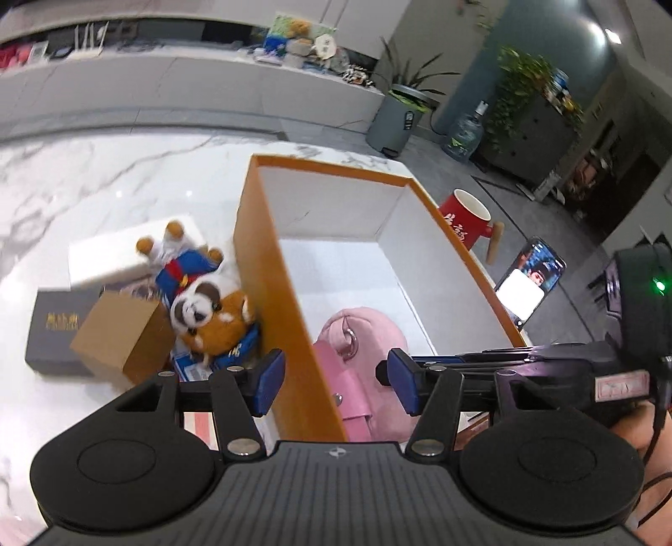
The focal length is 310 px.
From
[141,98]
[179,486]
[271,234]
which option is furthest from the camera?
[141,98]

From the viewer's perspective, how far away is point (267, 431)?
236 millimetres

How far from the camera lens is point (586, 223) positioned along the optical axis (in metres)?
3.39

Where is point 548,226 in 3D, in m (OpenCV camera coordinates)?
(2.034, -0.521, 2.506)

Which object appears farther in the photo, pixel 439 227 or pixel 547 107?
pixel 547 107

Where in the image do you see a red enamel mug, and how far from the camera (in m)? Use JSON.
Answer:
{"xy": [464, 217], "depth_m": 0.474}

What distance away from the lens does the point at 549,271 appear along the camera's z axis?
0.35 meters

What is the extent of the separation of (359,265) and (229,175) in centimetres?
24.0

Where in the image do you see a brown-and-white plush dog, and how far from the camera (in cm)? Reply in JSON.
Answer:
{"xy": [206, 309], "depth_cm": 22.1}

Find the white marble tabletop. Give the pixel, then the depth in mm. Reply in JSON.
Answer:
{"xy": [106, 176], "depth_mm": 341}

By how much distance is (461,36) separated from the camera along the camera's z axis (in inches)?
64.11

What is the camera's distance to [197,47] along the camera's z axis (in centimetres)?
125.6

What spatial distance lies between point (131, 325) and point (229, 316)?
0.08 m

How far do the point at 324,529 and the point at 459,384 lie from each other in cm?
6.3

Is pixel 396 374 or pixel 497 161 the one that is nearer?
pixel 396 374

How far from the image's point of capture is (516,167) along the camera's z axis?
2595mm

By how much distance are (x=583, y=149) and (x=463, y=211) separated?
13.944ft

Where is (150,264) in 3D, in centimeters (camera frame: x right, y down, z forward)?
(-15.8, -1.3, 23.2)

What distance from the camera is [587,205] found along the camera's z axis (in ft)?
10.87

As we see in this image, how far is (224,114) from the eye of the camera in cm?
142.5

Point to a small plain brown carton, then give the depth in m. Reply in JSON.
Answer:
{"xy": [121, 335], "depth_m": 0.166}
